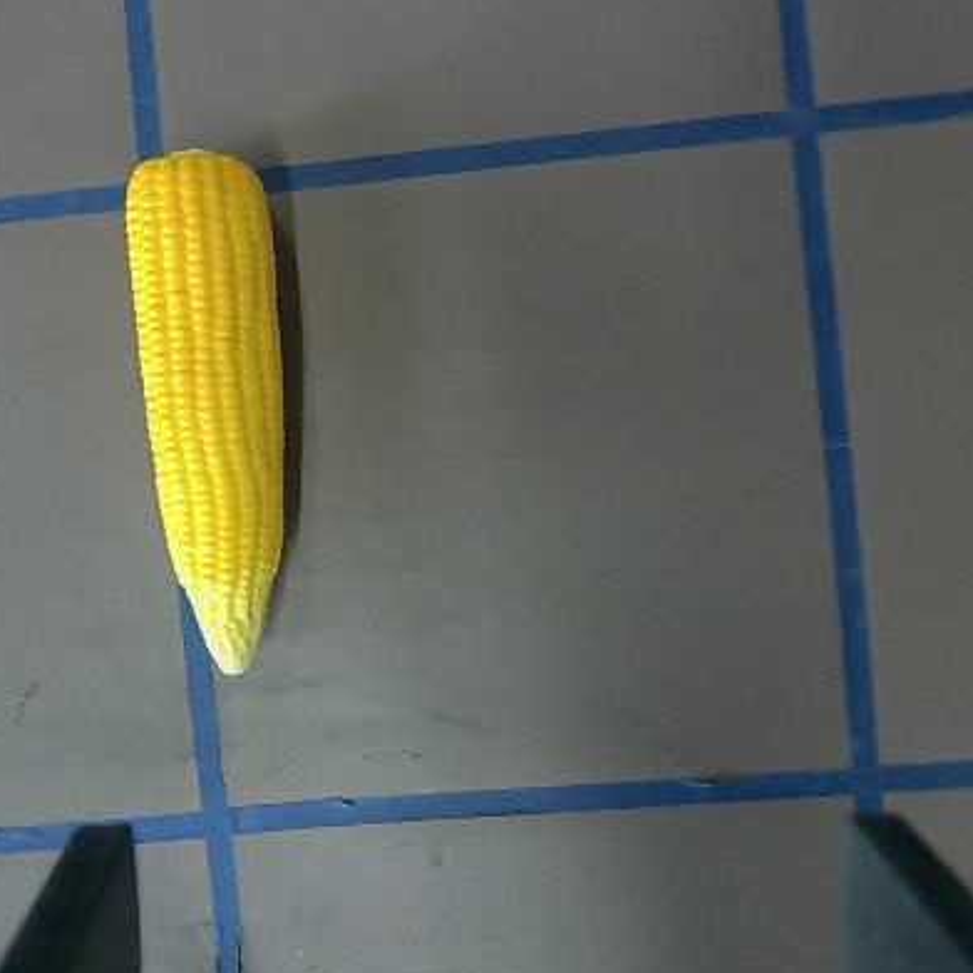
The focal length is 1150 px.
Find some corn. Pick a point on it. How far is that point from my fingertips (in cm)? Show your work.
Where the fingertips would meet: at (477, 845), depth ≈ 16.0 cm
Corn: at (202, 274), depth ≈ 38.6 cm
Ahead = object depth - fingertip depth = 38.6 - 16.0 = 22.6 cm
Right of the fingertips ≈ -7.6 cm
Down from the fingertips ≈ -11.0 cm
Distance = √(ahead² + right² + down²) = √(22.6² + (-7.6)² + (-11.0)²) = 26.3 cm
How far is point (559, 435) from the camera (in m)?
0.42
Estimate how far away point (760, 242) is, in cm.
41.4
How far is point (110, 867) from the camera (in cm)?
13.3
